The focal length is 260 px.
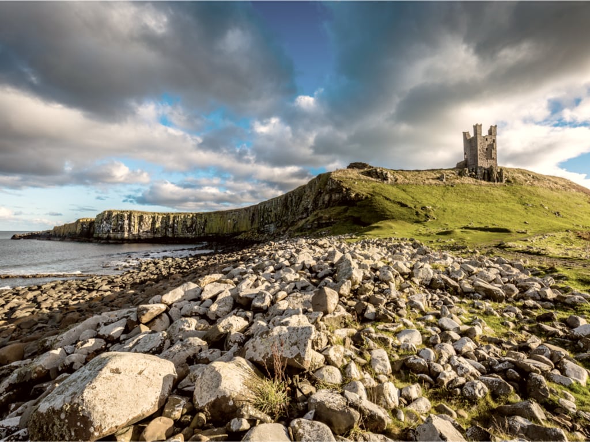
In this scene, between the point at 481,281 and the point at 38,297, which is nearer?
the point at 481,281

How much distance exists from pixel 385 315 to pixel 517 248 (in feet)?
69.0

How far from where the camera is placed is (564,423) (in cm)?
402

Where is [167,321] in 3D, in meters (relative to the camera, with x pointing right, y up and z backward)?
(-3.88, -3.07, -7.89)

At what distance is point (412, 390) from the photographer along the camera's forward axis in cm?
449

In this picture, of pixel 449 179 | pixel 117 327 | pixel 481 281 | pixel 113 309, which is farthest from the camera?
pixel 449 179

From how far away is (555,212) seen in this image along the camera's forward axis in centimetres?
6178

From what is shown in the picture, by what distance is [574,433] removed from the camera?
12.7 ft

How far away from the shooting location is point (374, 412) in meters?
3.81

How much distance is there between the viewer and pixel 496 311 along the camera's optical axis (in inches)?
323

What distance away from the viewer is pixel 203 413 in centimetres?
374

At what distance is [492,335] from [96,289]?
28281 millimetres

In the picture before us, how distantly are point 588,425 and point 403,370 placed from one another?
8.81 feet

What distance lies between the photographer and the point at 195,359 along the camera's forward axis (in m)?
5.55

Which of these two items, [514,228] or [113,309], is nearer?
[113,309]

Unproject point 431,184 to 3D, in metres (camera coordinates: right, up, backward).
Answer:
(38.23, 10.26, -72.44)

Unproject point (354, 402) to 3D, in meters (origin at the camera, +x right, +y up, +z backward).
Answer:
(0.90, -2.75, -3.90)

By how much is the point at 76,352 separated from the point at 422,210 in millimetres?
56340

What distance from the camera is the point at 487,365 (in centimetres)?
540

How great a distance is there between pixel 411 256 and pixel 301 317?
10.5 metres

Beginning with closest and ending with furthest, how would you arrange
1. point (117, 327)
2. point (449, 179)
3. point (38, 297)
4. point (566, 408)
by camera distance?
1. point (566, 408)
2. point (117, 327)
3. point (38, 297)
4. point (449, 179)

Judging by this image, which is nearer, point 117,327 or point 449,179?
point 117,327

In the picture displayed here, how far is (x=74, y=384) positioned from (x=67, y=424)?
0.57m
